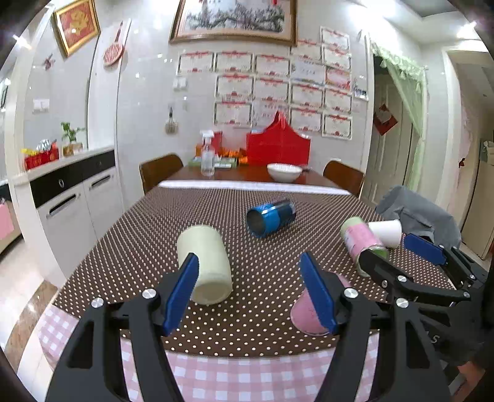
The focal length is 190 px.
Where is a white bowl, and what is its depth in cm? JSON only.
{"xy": [282, 173], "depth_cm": 84.1}
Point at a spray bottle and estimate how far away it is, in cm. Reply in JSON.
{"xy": [208, 151], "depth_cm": 88.6}
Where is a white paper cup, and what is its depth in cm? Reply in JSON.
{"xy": [213, 286], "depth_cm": 22.3}
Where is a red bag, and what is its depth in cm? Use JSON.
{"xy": [278, 144], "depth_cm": 116.7}
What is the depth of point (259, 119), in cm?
128.2
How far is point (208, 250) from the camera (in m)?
0.254
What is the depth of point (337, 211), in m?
0.580
